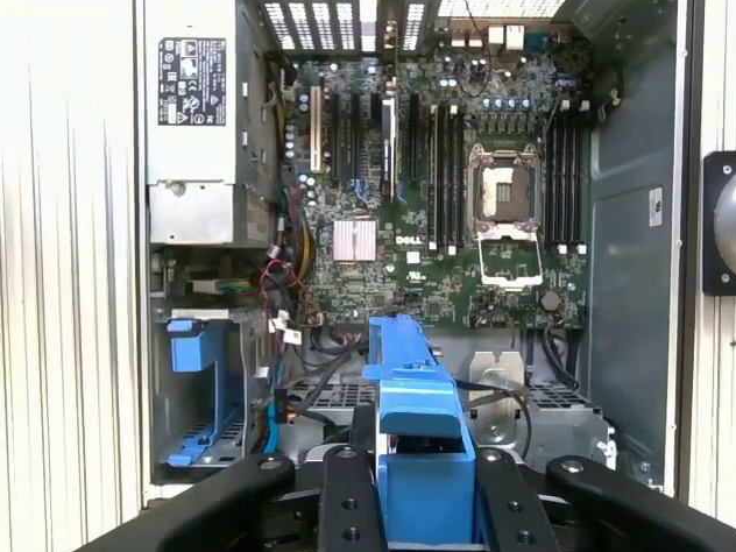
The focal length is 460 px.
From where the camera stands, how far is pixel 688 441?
0.346 metres

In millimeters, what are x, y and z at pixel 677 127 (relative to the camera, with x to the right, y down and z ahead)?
(237, -114, 351)

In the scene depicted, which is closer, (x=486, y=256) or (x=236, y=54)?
(x=236, y=54)

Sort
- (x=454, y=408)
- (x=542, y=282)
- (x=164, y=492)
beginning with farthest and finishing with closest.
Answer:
(x=542, y=282), (x=164, y=492), (x=454, y=408)

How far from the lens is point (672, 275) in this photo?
1.149 ft

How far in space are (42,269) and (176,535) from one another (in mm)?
566

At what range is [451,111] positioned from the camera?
1.557ft

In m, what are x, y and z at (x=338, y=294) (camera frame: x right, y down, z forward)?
(-0.032, 0.020, 0.498)

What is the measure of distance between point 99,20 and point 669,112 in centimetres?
57.3

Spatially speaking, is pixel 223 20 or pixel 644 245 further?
pixel 644 245

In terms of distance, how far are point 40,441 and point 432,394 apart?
23.24 inches

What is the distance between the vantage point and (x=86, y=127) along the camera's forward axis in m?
0.522

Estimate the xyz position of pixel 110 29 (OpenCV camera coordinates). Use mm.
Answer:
(-285, -272, 509)

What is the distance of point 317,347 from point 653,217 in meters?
0.339

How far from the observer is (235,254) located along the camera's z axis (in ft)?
1.561

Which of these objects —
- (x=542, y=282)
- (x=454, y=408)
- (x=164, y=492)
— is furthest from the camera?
(x=542, y=282)

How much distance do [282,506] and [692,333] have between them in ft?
1.191

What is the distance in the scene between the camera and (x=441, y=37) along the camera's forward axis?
480mm

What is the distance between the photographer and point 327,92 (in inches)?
19.17

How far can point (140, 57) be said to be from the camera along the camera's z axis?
34.1 centimetres

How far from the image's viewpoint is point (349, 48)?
0.477m

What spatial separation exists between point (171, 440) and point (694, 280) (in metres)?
0.436

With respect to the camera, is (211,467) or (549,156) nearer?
(211,467)
